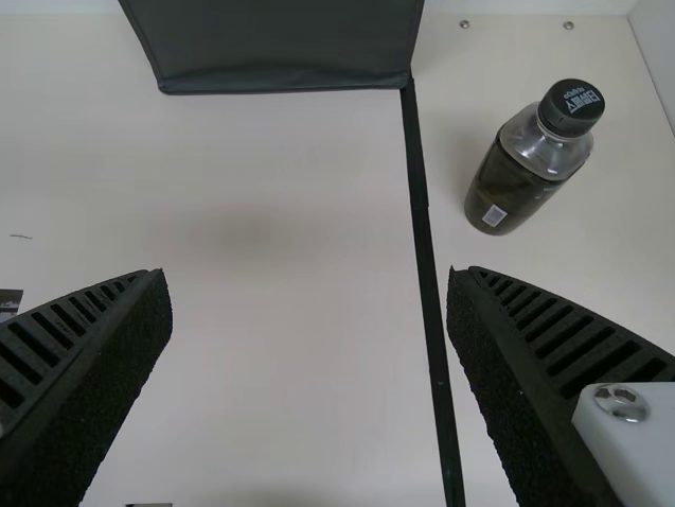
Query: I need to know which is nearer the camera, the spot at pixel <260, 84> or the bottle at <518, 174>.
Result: the bottle at <518, 174>
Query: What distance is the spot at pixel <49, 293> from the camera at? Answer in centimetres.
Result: 39.4 centimetres
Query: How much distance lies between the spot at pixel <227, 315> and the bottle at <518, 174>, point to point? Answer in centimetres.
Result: 28.2 centimetres
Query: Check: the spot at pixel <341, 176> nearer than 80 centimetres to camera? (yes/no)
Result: yes
